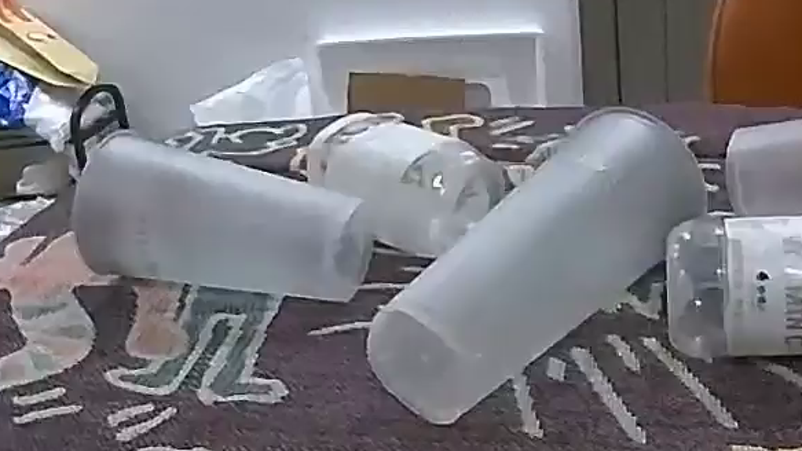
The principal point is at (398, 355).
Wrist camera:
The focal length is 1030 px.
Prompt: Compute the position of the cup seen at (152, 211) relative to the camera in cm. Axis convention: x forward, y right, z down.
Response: [53.0, -13.4, -5.4]

